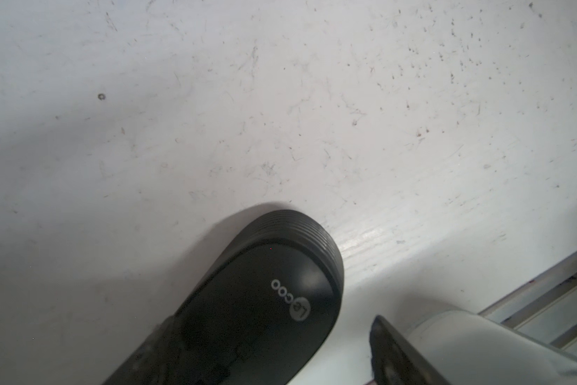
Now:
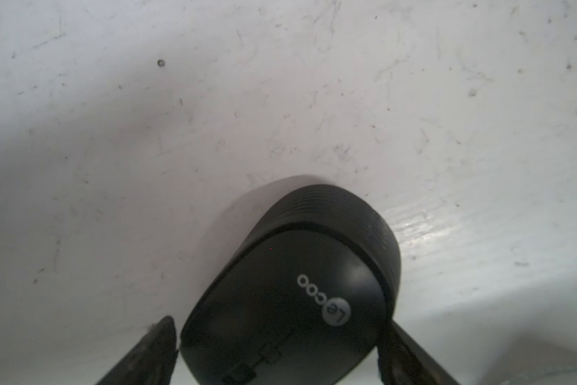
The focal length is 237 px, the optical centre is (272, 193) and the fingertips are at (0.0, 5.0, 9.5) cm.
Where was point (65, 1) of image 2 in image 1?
out of view
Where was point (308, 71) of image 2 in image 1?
[236, 106]
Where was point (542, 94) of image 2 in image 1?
[396, 124]
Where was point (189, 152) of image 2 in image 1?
[132, 175]
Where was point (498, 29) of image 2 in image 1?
[364, 81]
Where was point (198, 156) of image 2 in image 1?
[142, 178]
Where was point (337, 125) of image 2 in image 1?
[263, 147]
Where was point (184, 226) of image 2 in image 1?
[130, 245]
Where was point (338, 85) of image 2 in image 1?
[261, 117]
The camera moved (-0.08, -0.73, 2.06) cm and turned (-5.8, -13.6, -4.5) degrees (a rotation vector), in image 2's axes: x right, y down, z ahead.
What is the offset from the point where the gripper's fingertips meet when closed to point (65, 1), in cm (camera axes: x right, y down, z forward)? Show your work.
In image 1: out of view, so can't triangulate
Estimated depth ≈ 10.5 cm
Right of the camera ≈ -9.2 cm
Down from the camera ≈ -8.0 cm
From the fingertips = (right, down, depth) - fingertips = (-9.2, -8.0, 10.5) - (0.0, 5.0, 9.5) = (-9.2, -13.0, 1.0) cm
Between the fingers? no
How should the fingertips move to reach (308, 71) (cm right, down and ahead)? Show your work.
In image 1: (236, 106)
Lens distortion: small
With the camera's turn undone = (236, 106) rotated by (5.8, 13.6, 4.5) degrees = (300, 78)
Disparity in x = 300 - 308 = -8 px, too small to triangulate
Estimated depth ≈ 10.0 cm
Right of the camera ≈ 1.5 cm
Down from the camera ≈ -4.8 cm
From the fingertips = (right, down, depth) - fingertips = (1.5, -4.8, 10.0) - (0.0, 5.0, 9.5) = (1.5, -9.8, 0.5) cm
Between the fingers? no
